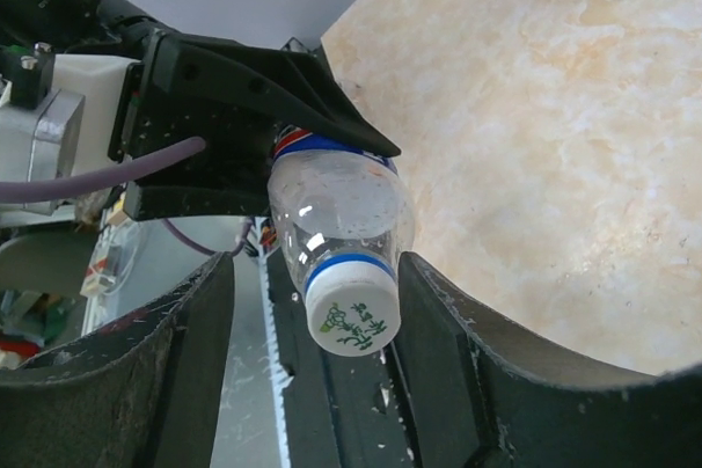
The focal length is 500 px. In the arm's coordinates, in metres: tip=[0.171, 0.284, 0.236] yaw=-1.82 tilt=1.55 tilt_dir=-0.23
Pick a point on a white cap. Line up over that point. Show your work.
White cap: at (352, 291)
Spot straight below the gripper: (368, 290)
Offset right in the picture: about -0.005 m
Offset up in the picture: about 0.001 m
Picture right, in the arm's axes = (cos(yaw), sin(yaw)) = (cos(-1.82), sin(-1.82)) = (-0.247, -0.969)
Picture up, in the arm's axes = (-sin(yaw), cos(yaw)) = (0.969, -0.247)
Move = offset right * picture right + offset up * picture up = -0.005 * (-0.247, -0.969) + 0.001 * (0.969, -0.247) = (0.002, 0.005) m
New position = tip + move = (0.171, 0.284) + (0.002, 0.005) = (0.173, 0.289) m
Distance to move = sqrt(0.002^2 + 0.005^2) = 0.005 m
Already lined up (within 0.02 m)? 0.005 < 0.02, so yes
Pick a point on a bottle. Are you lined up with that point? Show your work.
Bottle: at (338, 195)
Spot straight below the gripper: (368, 290)
Offset right in the picture: about -0.019 m
Offset up in the picture: about 0.054 m
Picture right, in the arm's axes = (cos(yaw), sin(yaw)) = (cos(-1.82), sin(-1.82)) = (-0.247, -0.969)
Picture up, in the arm's axes = (-sin(yaw), cos(yaw)) = (0.969, -0.247)
Move = offset right * picture right + offset up * picture up = -0.019 * (-0.247, -0.969) + 0.054 * (0.969, -0.247) = (0.057, 0.005) m
New position = tip + move = (0.171, 0.284) + (0.057, 0.005) = (0.228, 0.289) m
Distance to move = sqrt(0.057^2 + 0.005^2) = 0.057 m
Lined up (within 0.02 m)? 0.057 >= 0.02, so no
